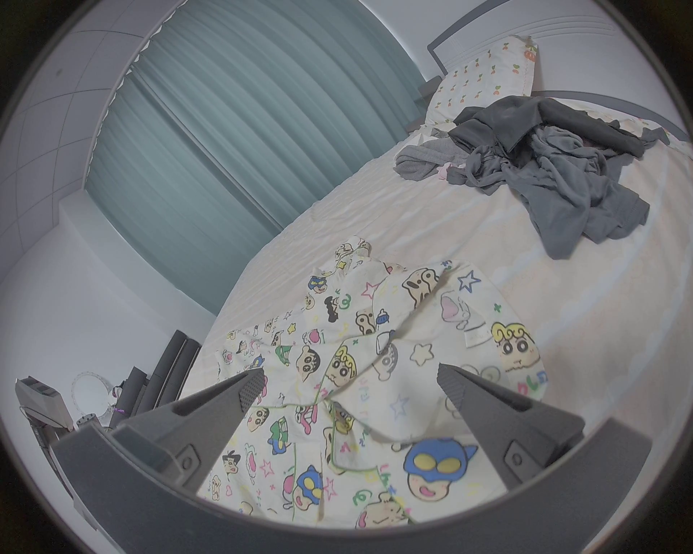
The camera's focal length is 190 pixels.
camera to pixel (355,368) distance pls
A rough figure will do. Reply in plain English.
I'd estimate 0.2 m.
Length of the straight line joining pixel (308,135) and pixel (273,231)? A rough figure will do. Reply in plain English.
They're about 0.8 m apart.
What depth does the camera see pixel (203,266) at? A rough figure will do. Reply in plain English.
Somewhere near 1.7 m.
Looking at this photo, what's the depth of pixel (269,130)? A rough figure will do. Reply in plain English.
Roughly 1.1 m from the viewpoint.
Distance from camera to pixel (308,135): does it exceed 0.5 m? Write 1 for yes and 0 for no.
1
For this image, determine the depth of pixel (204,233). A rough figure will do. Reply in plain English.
Roughly 1.5 m from the viewpoint.
